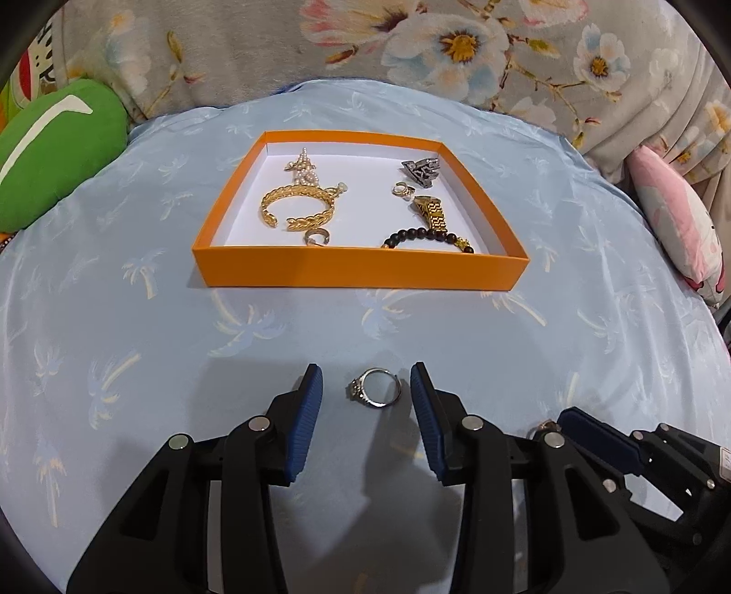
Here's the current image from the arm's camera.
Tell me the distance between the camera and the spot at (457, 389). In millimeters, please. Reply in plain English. Roughly 132 mm from the viewpoint.
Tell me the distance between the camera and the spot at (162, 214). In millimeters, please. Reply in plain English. Roughly 197 mm from the viewpoint.
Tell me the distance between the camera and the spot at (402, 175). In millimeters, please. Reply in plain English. Roughly 275 mm from the viewpoint.
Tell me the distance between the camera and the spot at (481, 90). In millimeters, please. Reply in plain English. Roughly 384 mm from the viewpoint.
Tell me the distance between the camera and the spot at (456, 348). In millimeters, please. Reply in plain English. Roughly 148 mm from the viewpoint.
